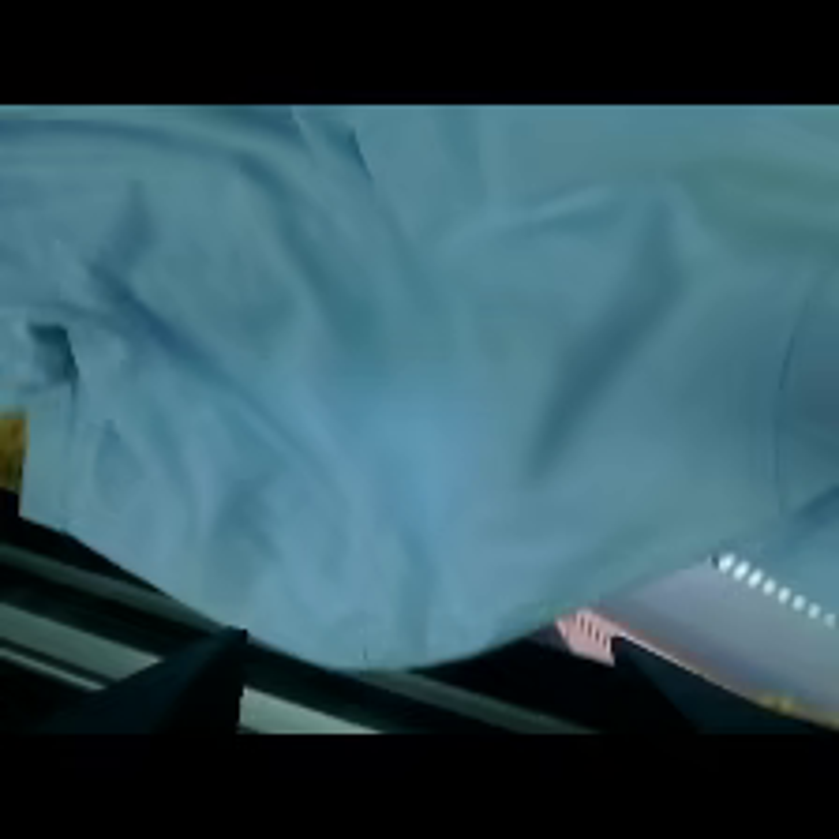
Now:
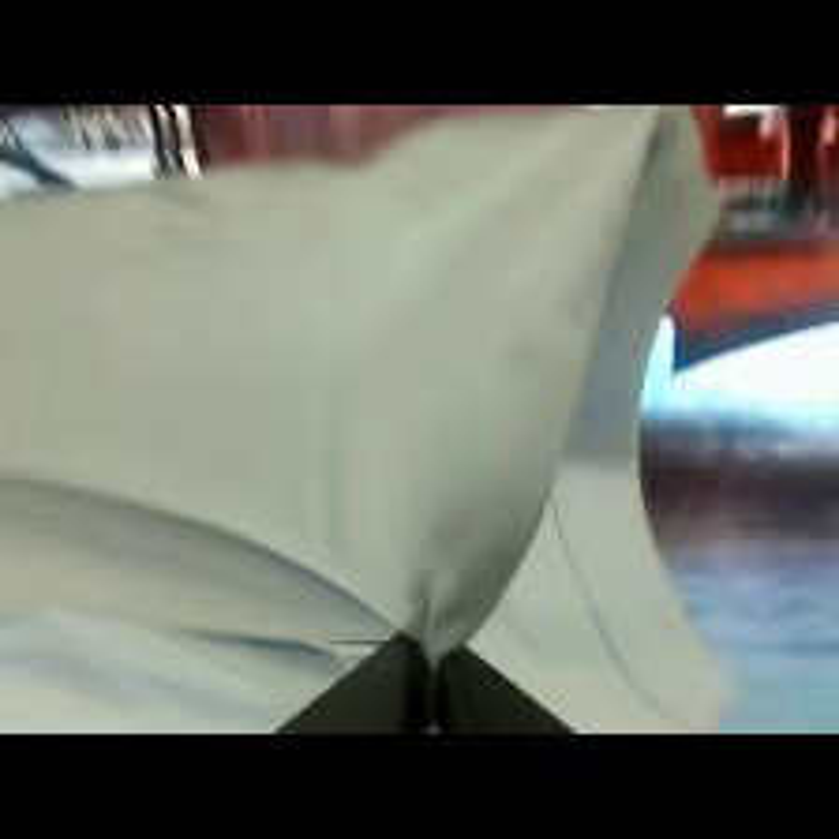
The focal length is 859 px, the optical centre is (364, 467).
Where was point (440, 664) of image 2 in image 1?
on the gripper
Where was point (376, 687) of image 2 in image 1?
on the gripper
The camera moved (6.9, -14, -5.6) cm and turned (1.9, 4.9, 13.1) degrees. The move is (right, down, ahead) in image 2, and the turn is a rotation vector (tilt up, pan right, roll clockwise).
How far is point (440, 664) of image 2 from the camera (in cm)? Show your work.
In image 1: it moves with the camera, so can't triangulate
Estimated depth: about 14.5 cm
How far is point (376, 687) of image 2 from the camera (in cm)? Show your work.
In image 1: it moves with the camera, so can't triangulate
Estimated depth: about 13.0 cm
